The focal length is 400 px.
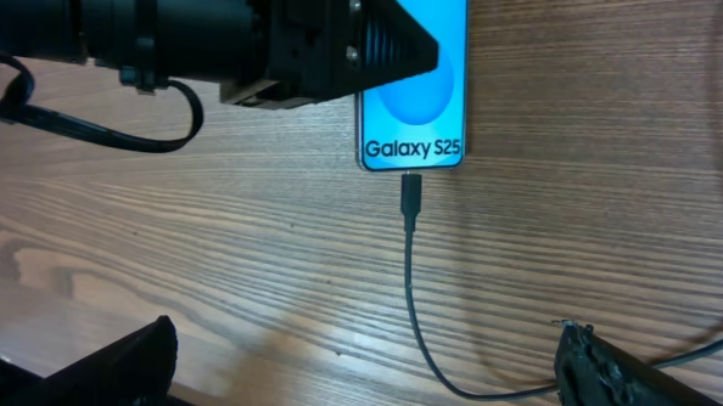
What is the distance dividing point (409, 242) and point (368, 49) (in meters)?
0.134

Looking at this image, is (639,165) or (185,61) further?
(639,165)

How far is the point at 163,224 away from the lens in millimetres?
385

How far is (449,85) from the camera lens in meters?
0.227

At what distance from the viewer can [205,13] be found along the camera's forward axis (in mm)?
139

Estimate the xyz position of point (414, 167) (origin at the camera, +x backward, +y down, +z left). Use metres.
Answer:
(-0.239, -0.022, -0.032)

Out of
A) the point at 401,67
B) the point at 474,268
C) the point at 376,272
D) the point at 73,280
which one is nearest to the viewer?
the point at 401,67

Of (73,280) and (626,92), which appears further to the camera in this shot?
(73,280)

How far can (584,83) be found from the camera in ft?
0.689

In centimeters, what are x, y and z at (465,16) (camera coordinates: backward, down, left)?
(-22.1, -10.6, -5.9)

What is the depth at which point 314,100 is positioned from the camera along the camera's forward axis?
0.168m

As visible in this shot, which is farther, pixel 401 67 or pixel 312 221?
pixel 312 221

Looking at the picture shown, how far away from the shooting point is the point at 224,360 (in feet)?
1.264

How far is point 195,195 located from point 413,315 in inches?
8.68

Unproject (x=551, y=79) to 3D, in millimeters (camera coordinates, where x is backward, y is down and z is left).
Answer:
(-217, -69, -106)

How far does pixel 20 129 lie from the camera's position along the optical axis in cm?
46.8

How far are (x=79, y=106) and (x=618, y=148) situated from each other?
481 mm

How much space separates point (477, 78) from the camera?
0.767ft

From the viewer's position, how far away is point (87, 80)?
39.6 centimetres

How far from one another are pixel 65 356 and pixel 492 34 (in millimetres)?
636

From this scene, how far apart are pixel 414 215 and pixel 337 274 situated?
8.1cm

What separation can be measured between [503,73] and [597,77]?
0.049m

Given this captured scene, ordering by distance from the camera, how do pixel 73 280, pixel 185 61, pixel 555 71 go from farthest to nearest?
pixel 73 280 > pixel 555 71 > pixel 185 61
